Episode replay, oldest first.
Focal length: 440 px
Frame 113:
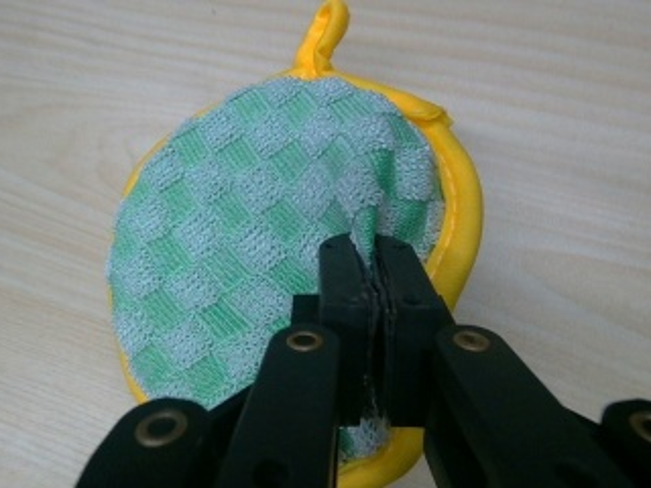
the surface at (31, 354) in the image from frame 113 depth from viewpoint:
6.4 inches
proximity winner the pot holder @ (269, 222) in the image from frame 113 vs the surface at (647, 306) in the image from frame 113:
The pot holder @ (269, 222) in the image from frame 113
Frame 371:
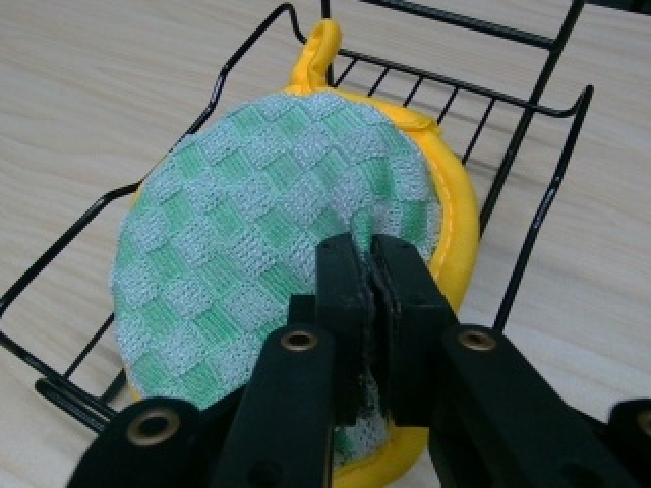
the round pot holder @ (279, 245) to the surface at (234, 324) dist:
0.9 inches
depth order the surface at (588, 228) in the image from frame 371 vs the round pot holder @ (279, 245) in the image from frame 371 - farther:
The surface at (588, 228) in the image from frame 371
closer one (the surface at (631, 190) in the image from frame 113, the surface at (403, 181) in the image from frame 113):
The surface at (403, 181) in the image from frame 113
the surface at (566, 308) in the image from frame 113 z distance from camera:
5.8 inches
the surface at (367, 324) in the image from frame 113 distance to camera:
3.1 inches
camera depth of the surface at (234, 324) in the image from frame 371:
4.3 inches
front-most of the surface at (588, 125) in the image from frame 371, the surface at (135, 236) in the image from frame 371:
The surface at (135, 236) in the image from frame 371
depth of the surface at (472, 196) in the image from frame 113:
5.1 inches
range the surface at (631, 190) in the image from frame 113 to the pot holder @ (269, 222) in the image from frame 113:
5.1 inches
